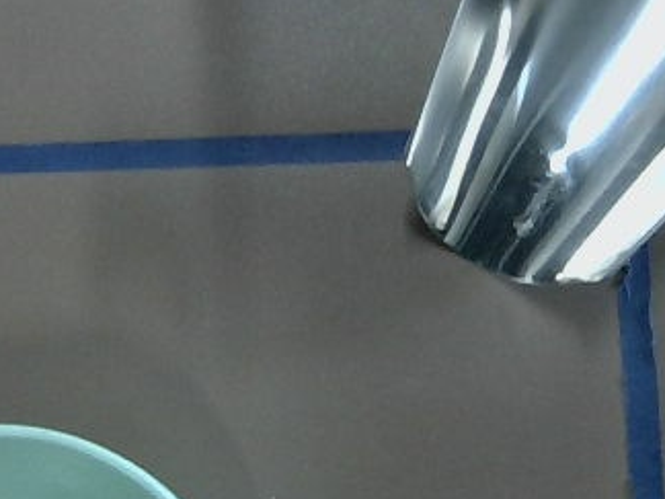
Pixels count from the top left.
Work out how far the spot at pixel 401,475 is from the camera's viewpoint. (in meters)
0.29 m
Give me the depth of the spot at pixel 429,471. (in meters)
0.29 m
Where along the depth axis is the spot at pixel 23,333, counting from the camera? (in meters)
0.30 m
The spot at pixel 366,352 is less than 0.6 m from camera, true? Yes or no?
Yes
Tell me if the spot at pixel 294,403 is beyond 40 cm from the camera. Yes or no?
No
